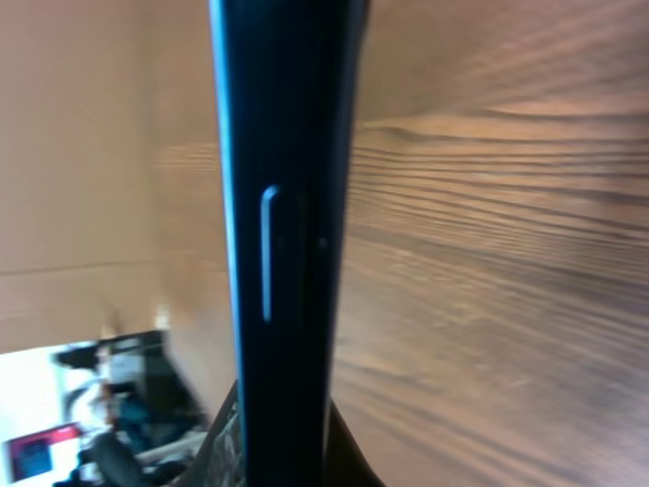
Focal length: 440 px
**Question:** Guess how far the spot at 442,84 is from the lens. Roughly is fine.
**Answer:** approx. 243 mm

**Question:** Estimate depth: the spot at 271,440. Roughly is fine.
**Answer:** approx. 67 mm

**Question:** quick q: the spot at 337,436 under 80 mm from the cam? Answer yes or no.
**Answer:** yes

